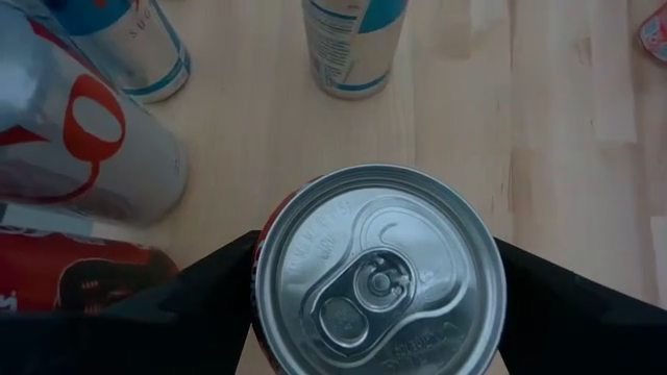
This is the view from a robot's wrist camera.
- Give the pixel coordinates of a silver can.
- column 72, row 135
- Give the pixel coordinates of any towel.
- I can't spot any towel.
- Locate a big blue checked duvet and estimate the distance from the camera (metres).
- This photo doesn't show any big blue checked duvet.
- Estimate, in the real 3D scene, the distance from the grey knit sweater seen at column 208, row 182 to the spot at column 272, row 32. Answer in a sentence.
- I can't see the grey knit sweater here.
- At which pixel can you see a red cola can, and how far away, in metres?
- column 380, row 276, 0.070 m
- From the camera, how far is the spot at column 112, row 56? Answer in a sentence.
- It's about 0.173 m away.
